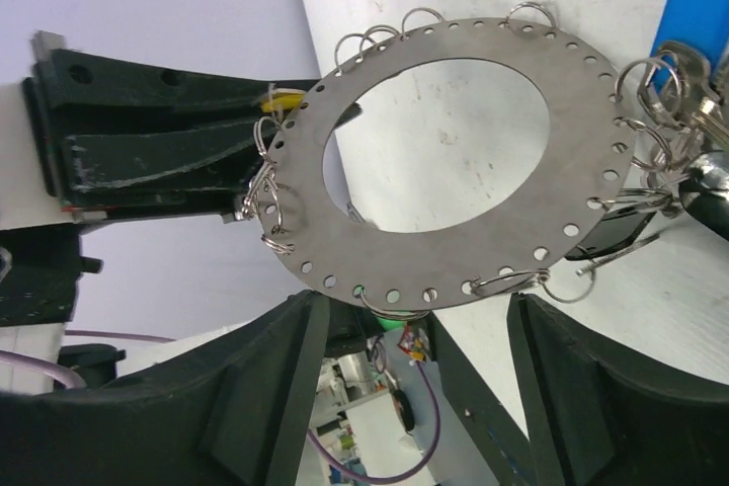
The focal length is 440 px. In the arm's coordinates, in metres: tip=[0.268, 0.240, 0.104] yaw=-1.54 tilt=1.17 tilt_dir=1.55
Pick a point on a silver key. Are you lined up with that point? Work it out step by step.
Silver key: pixel (702, 115)
Where the gripper would land if lowered straight down: (630, 221)
Error right in the image ≈ 0.011 m
Error up in the image ≈ 0.056 m
Image right, in the arm's axes = (cos(yaw), sin(yaw)) = (cos(-1.54), sin(-1.54)) = (0.031, -1.000)
Image up, in the arm's axes = (-sin(yaw), cos(yaw)) = (1.000, 0.031)
Move = error right * image right + error up * image up = 0.011 * (0.031, -1.000) + 0.056 * (1.000, 0.031) = (0.056, -0.009) m
New position = tip + move = (0.268, 0.240) + (0.056, -0.009) = (0.324, 0.231) m
Length of the move = sqrt(0.056^2 + (-0.009)^2) = 0.057 m
Lined up (within 0.02 m)? 0.057 >= 0.02, so no
